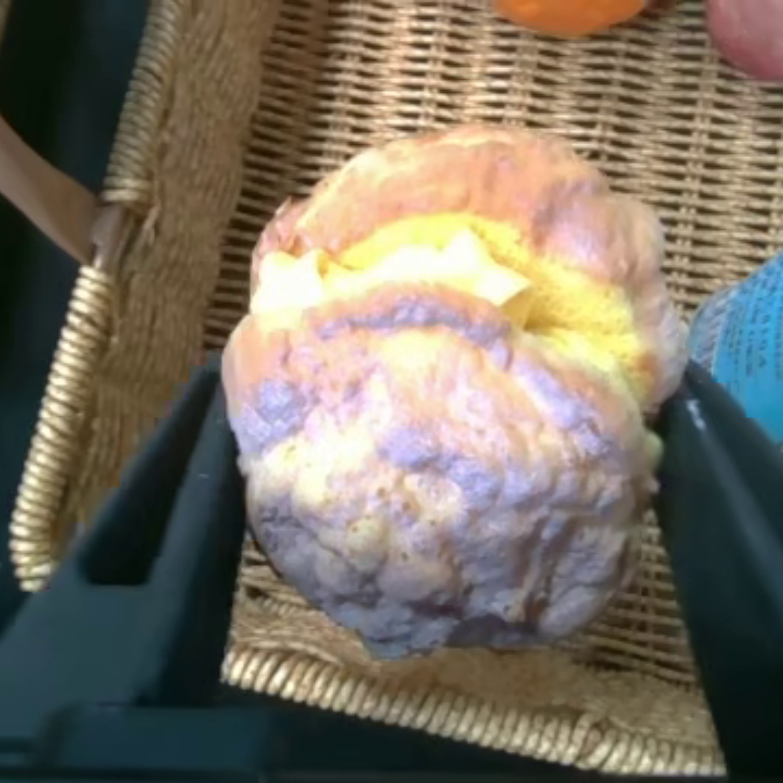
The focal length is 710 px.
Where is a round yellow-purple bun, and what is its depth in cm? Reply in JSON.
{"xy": [451, 381], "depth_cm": 8.2}
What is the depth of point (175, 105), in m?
0.18
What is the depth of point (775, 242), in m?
0.22
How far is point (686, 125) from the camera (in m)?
0.23
